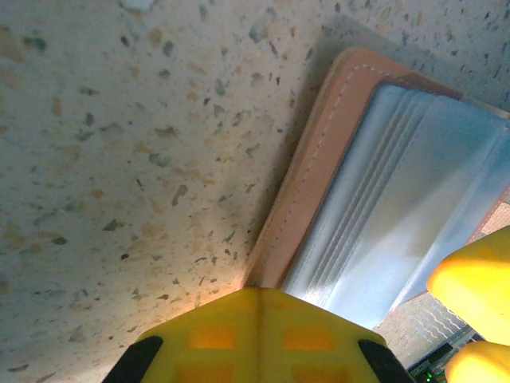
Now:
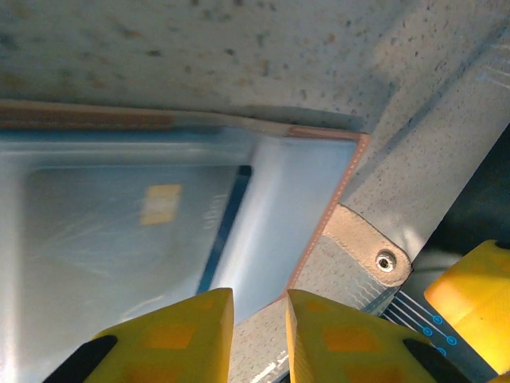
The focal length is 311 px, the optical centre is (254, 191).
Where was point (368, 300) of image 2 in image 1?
[457, 327]
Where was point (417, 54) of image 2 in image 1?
out of view
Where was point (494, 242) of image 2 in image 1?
moved
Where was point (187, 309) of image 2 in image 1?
on the gripper
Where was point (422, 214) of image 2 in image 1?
out of view
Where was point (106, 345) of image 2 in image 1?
on the gripper
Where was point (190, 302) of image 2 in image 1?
on the gripper
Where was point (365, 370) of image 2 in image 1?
on the gripper
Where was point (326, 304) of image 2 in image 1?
on the gripper
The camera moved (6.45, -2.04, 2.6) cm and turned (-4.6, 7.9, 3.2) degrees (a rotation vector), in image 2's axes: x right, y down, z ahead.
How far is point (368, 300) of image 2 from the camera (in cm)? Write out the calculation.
In image 1: (457, 327)
Lens distortion: small
Without the rotation = (457, 327) rotated by (4.6, -7.9, -3.2) degrees = (402, 280)
Parallax in x = 402 - 368 = 34 px
Pixels from centre = 402 - 254 = 148 px
Depth = (focal length * move right - pixels from centre * move ahead) / parallax = (311 * 6.45 - 148 * 2.6) / 34 = (2005.95 - 384.8) / 34 = 1621.15 / 34 = 47.7 cm
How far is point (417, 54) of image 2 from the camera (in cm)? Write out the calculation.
In image 1: out of view, so can't triangulate
Estimated depth ~ 14.8 cm
